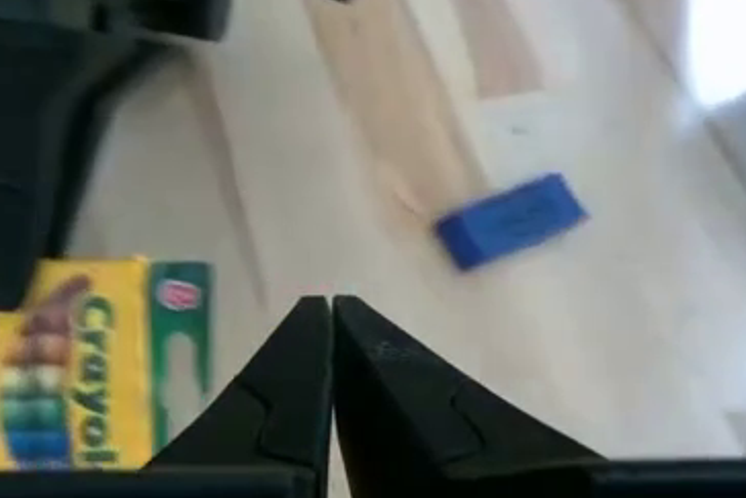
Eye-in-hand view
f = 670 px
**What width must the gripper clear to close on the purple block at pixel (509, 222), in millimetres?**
Measured across, the purple block at pixel (509, 222) comes to 20 millimetres.

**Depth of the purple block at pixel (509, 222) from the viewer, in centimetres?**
From where the picture was taken, the purple block at pixel (509, 222) is about 22.5 centimetres away.

